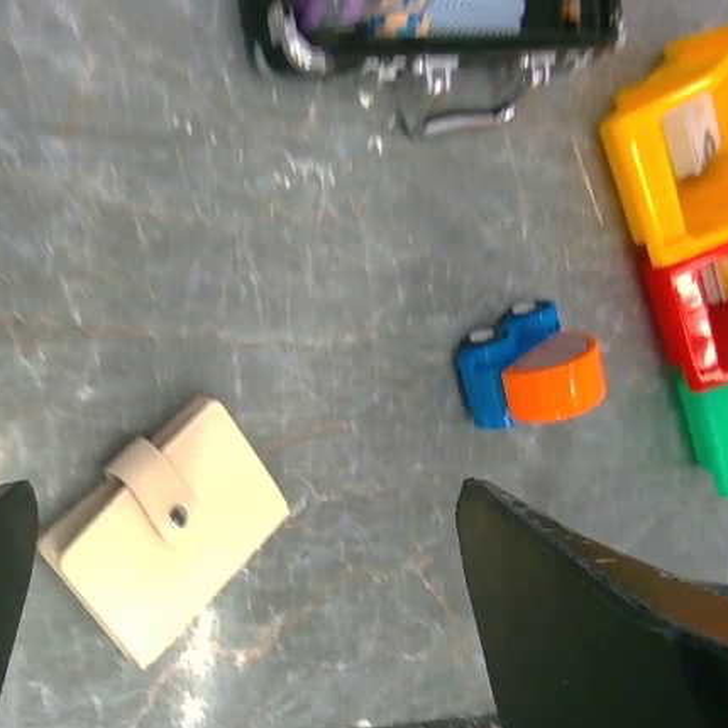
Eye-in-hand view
The real-world width of the card holder is close to 4.1 inches.
Judging by eye, the card holder is 12.4 inches from the camera.
